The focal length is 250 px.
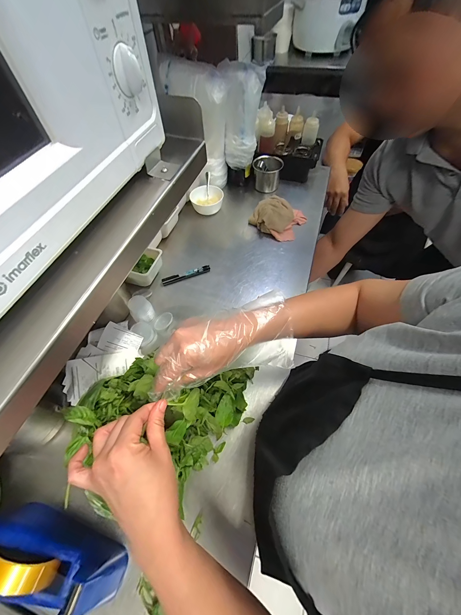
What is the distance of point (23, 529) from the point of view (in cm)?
34.6

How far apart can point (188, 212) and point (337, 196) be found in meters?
0.56

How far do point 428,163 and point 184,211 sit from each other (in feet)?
2.06

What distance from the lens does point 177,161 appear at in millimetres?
339

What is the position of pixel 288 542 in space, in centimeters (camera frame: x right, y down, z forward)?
(4.8, 19.7, 20.6)

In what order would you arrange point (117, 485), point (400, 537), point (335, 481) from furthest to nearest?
point (117, 485)
point (335, 481)
point (400, 537)

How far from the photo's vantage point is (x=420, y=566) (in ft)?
0.46

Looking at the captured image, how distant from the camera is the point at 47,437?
0.47 m

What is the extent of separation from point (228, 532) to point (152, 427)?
10.79 inches

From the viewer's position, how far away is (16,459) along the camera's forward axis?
1.474ft

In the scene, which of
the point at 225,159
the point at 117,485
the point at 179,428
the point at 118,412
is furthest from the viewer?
the point at 225,159

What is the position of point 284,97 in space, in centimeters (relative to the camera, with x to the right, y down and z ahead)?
(35.0, -135.3, 158.6)

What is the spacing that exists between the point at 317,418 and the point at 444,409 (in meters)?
0.10

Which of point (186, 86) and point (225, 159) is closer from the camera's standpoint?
point (186, 86)

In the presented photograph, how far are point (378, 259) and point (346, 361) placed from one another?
3.862ft

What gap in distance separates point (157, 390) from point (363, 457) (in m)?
0.23

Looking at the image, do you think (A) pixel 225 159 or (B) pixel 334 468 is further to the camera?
(A) pixel 225 159

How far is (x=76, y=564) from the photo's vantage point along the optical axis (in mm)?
331

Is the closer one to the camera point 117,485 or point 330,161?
point 117,485

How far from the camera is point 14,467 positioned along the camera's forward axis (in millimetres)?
440

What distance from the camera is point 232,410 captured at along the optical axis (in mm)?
443

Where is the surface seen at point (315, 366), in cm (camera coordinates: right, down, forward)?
(10.5, 7.3, 30.5)

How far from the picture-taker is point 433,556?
0.459 feet
